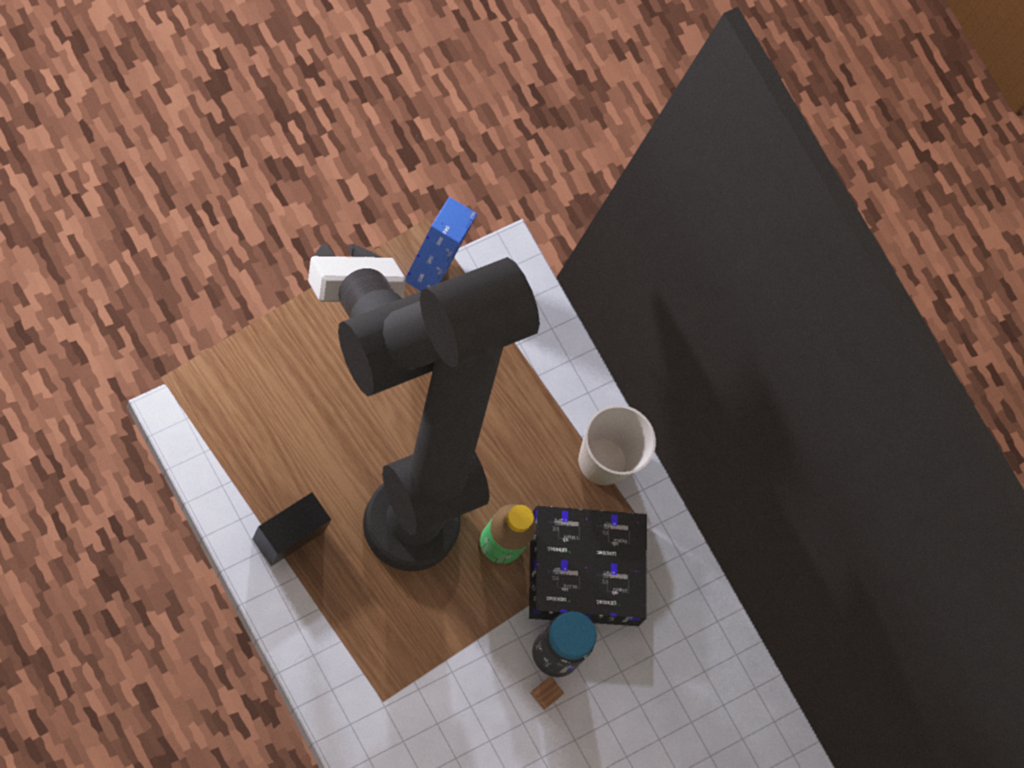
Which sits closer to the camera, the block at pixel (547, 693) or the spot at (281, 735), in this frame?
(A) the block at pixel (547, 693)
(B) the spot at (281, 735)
A
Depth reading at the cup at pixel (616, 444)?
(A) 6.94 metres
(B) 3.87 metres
B
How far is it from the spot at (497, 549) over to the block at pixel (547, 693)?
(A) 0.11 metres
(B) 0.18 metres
B
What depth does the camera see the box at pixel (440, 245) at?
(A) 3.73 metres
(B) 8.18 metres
A
